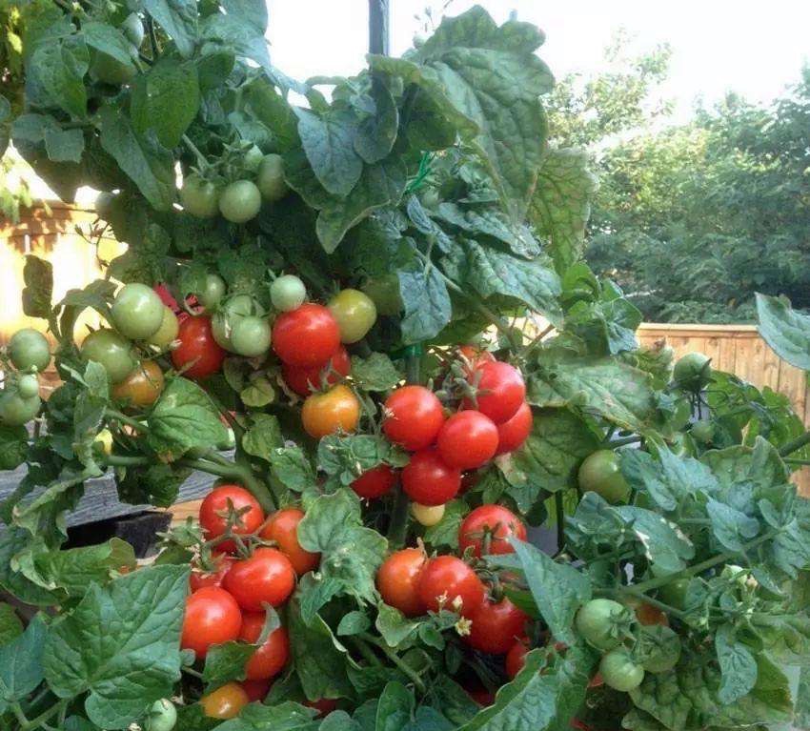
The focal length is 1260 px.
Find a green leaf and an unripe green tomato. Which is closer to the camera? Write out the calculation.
Green leaf: pixel (120, 644), depth ~ 55.7 cm
Unripe green tomato: pixel (137, 312), depth ~ 61.4 cm
Compare the depths: 55.7 < 61.4
Answer: green leaf
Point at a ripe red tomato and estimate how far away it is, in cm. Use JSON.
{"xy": [210, 619], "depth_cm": 58.8}
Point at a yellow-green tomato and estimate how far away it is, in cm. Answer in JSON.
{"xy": [353, 314], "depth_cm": 64.9}
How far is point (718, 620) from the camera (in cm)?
56.8
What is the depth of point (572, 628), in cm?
57.4
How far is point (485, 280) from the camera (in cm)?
65.3
